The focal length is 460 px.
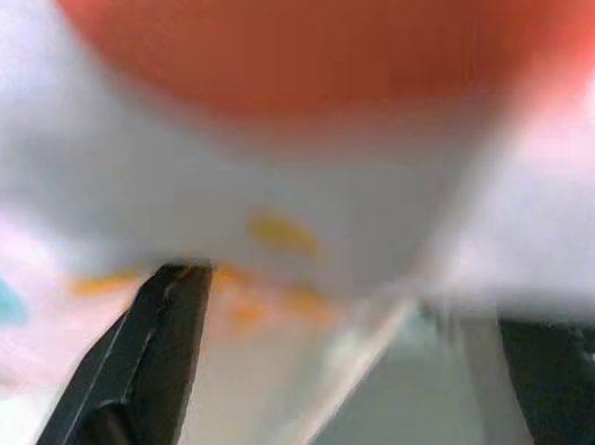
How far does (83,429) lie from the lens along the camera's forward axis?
0.212 feet

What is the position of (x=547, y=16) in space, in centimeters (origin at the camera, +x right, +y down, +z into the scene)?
(4.0, -3.3, 7.2)

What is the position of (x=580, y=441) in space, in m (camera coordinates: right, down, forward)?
(0.044, 0.034, 0.069)

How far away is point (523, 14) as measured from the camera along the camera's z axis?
7.3 centimetres

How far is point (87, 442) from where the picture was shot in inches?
2.56

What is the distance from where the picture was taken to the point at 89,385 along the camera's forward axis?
0.227 ft

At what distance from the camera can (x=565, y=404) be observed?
0.074 meters

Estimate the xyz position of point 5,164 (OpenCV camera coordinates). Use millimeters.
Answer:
(-48, -10, 78)

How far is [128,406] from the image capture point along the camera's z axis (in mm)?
68

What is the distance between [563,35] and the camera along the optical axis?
0.071m

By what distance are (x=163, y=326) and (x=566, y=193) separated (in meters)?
0.067

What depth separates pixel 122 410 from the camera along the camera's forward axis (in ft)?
0.221

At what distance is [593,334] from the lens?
71 mm
